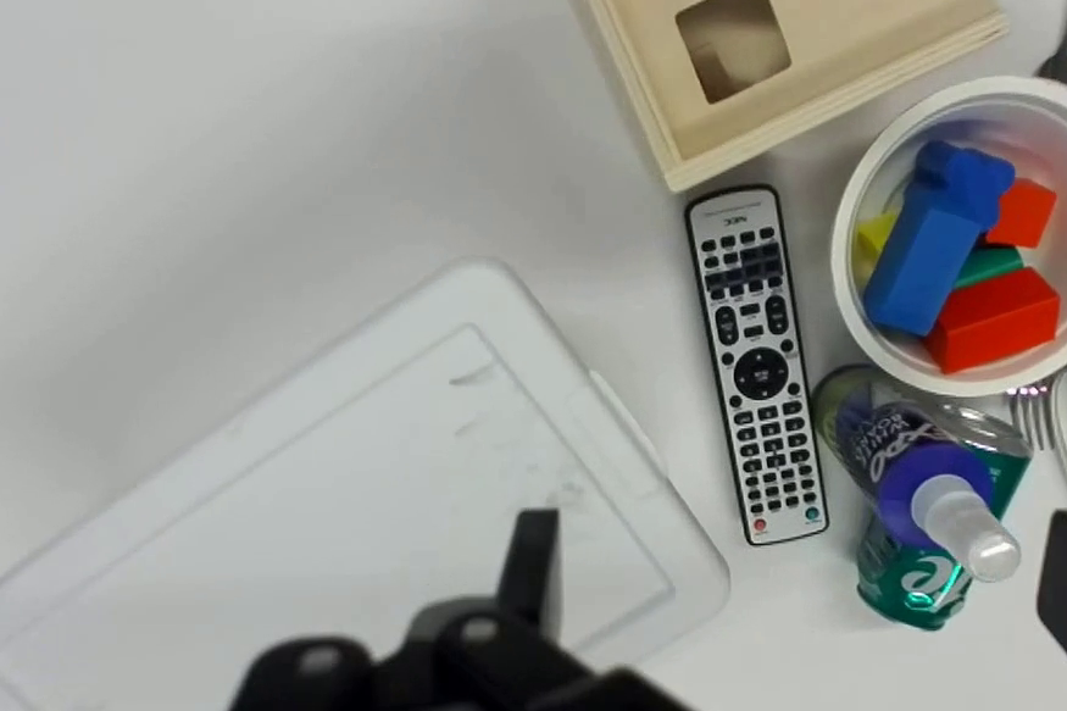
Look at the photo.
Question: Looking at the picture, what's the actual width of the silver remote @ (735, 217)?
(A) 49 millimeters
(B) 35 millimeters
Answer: (A)

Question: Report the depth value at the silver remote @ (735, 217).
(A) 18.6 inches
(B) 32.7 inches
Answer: (A)

